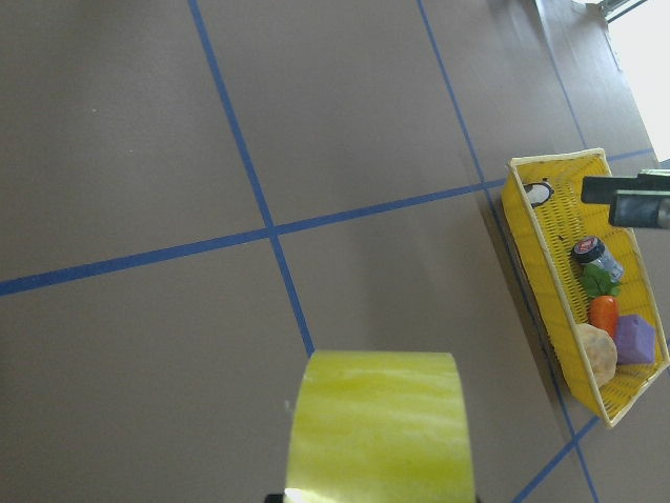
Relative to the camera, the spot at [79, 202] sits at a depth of 39.2 cm.
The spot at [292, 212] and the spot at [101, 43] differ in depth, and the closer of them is the spot at [101, 43].
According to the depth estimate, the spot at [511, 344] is 68.2 cm from the camera.
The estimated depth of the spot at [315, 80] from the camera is 58.4 cm.
